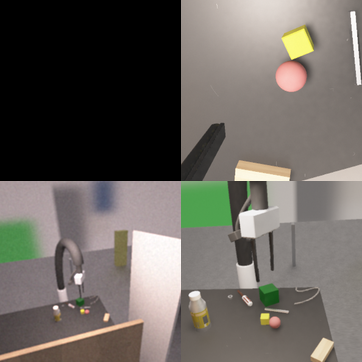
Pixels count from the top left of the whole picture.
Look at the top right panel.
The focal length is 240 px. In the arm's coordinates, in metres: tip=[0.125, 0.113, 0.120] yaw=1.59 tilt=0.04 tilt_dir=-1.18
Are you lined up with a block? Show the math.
Block: pixel (298, 42)
Going straight down, the gripper lands at: (309, 46)
Offset right in the image ≈ -0.011 m
Offset up in the image ≈ 0.011 m
Image right, in the arm's axes = (cos(yaw), sin(yaw)) = (cos(1.59), sin(1.59)) = (-0.019, 1.000)
Image up, in the arm's axes = (-sin(yaw), cos(yaw)) = (-1.000, -0.019)
Move = offset right × image right + offset up × image up = -0.011 × (-0.019, 1.000) + 0.011 × (-1.000, -0.019) = (-0.011, -0.011) m
Goal = tip + move = (0.125, 0.113) + (-0.011, -0.011) = (0.114, 0.102) m
Length of the move = √((-0.011)² + (-0.011)²) = 0.016 m
Lined up (within 0.02 m)? 0.016 < 0.02, so yes
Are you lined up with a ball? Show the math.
Ball: pixel (291, 76)
Going straight down, the gripper lands at: (309, 46)
Offset right in the image ≈ -0.017 m
Offset up in the image ≈ -0.023 m
Image right, in the arm's axes = (cos(yaw), sin(yaw)) = (cos(1.59), sin(1.59)) = (-0.019, 1.000)
Image up, in the arm's axes = (-sin(yaw), cos(yaw)) = (-1.000, -0.019)
Move = offset right × image right + offset up × image up = -0.017 × (-0.019, 1.000) + (-0.023) × (-1.000, -0.019) = (0.023, -0.017) m
Goal = tip + move = (0.125, 0.113) + (0.023, -0.017) = (0.148, 0.096) m
Length of the move = √(0.023² + (-0.017)²) = 0.029 m
Lined up (within 0.02 m)? 0.029 ≥ 0.02, so no
